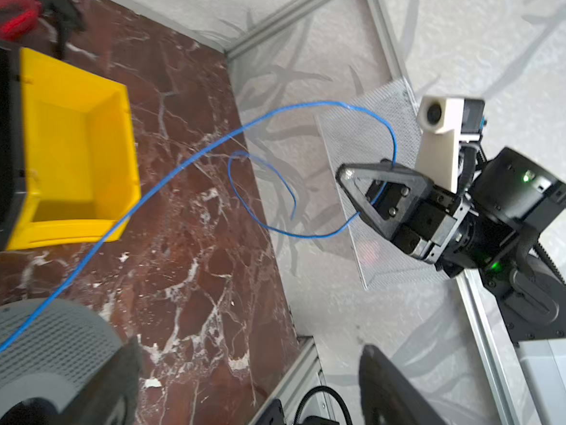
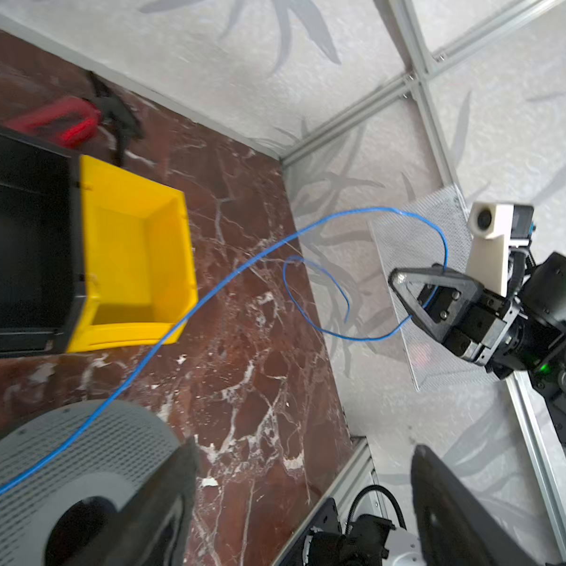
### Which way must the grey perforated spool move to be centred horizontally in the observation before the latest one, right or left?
right

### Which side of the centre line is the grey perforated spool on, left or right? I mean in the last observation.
left

